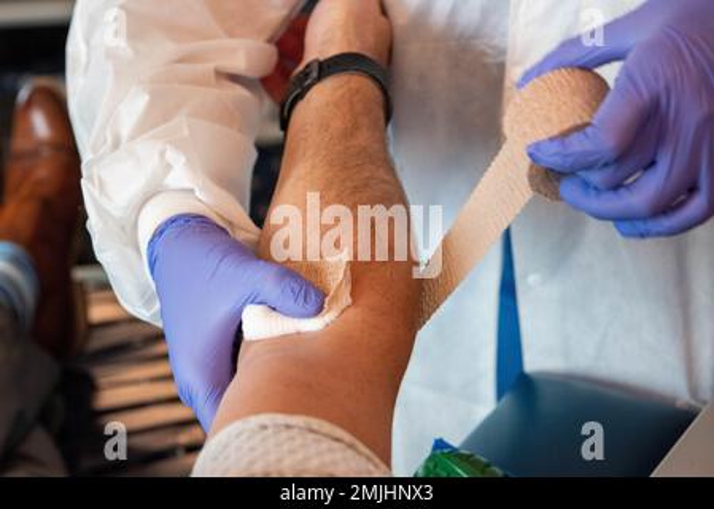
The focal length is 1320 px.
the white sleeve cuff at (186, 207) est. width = 75 millimetres
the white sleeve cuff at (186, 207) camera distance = 821 millimetres
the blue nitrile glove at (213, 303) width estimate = 119 millimetres
